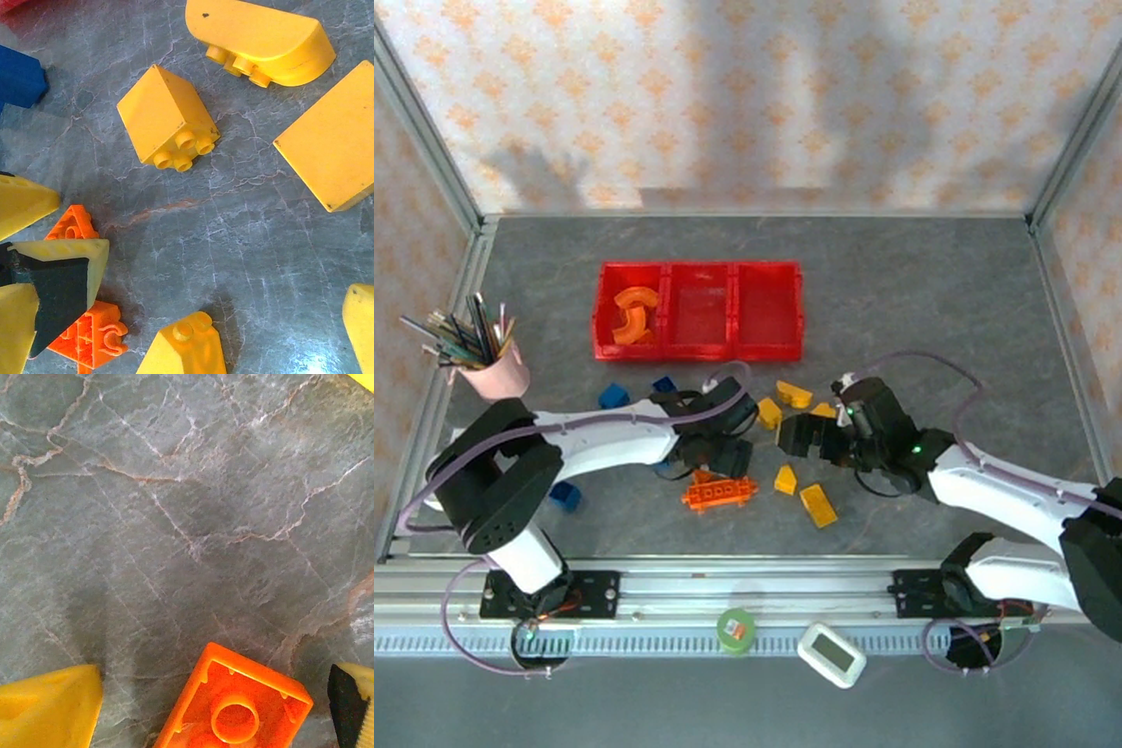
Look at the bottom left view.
| the upside-down orange brick at (x=230, y=707) lateral position vs fingertips | Right: 0.6 centimetres |
| the upside-down orange brick at (x=230, y=707) distance to camera | 8.9 centimetres |
